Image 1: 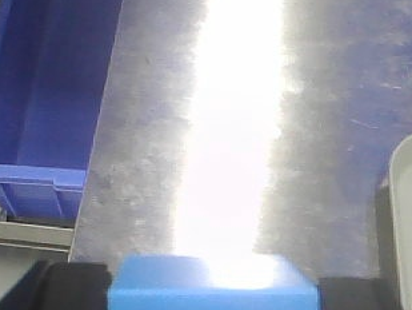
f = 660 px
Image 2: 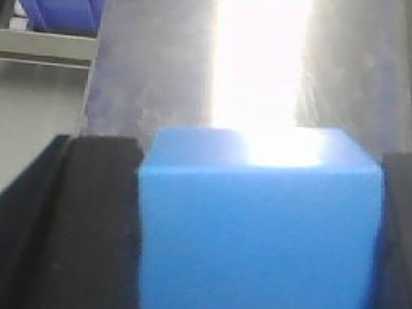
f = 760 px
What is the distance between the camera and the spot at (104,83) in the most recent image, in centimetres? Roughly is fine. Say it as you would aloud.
thirty-one centimetres
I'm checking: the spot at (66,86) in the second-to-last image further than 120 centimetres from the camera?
no
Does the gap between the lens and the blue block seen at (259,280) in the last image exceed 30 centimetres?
no
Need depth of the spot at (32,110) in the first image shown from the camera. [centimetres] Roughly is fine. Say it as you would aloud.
ninety-five centimetres
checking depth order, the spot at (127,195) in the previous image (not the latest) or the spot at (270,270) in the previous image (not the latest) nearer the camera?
the spot at (270,270) in the previous image (not the latest)
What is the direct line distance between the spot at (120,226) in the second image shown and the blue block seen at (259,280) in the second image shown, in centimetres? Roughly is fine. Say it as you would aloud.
two centimetres
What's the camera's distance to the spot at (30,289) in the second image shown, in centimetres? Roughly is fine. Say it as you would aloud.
nine centimetres
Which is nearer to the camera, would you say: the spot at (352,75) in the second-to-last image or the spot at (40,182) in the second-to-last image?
the spot at (352,75) in the second-to-last image
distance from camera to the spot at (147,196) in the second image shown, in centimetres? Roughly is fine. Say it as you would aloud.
eleven centimetres
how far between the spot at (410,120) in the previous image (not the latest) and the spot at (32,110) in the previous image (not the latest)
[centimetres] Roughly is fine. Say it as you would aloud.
seventy-one centimetres
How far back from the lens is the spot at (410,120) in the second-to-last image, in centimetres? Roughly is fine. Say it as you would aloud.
thirty-four centimetres
